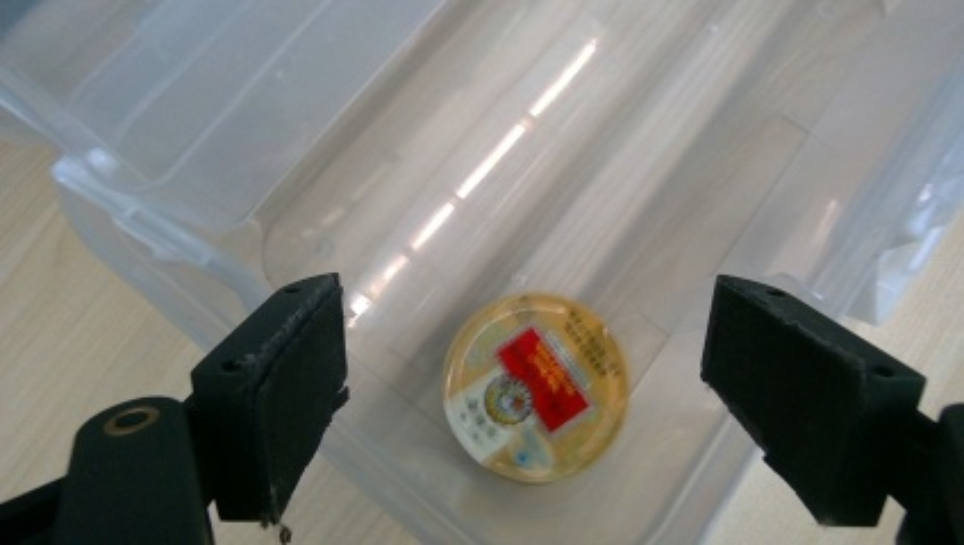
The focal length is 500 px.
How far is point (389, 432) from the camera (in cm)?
20.7
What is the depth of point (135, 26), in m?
0.252
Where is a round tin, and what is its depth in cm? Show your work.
Pixel: (537, 384)
Endpoints: (469, 453), (599, 322)
Size in the image = sqrt((599 - 469)^2 + (453 - 322)^2) = 185 px
Actual size ≈ 6.7 cm
Distance from the camera = focal length * actual size / size in the image = 500 * 6.7 / 185 = 18.1 cm
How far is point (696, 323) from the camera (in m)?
0.215
